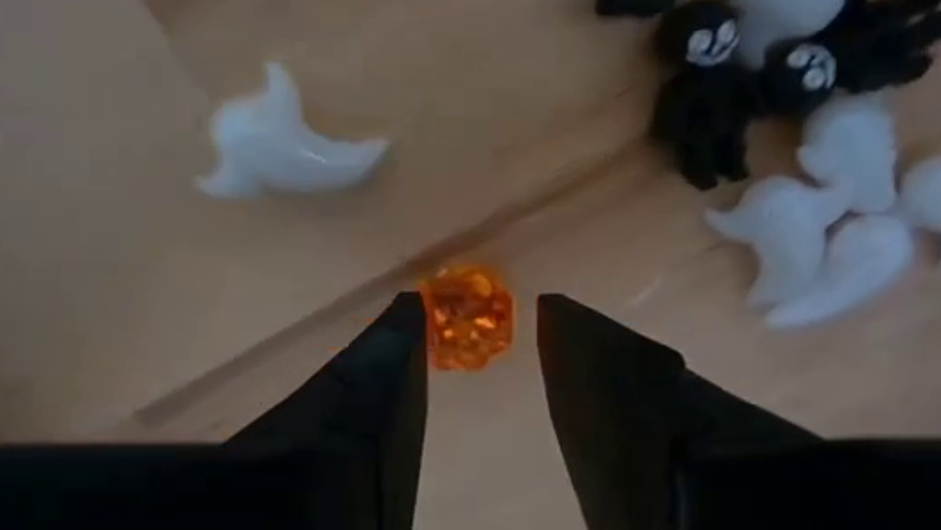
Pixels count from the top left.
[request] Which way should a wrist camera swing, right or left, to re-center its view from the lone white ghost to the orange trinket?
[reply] right
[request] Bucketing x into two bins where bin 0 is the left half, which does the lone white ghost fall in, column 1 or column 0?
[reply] column 0
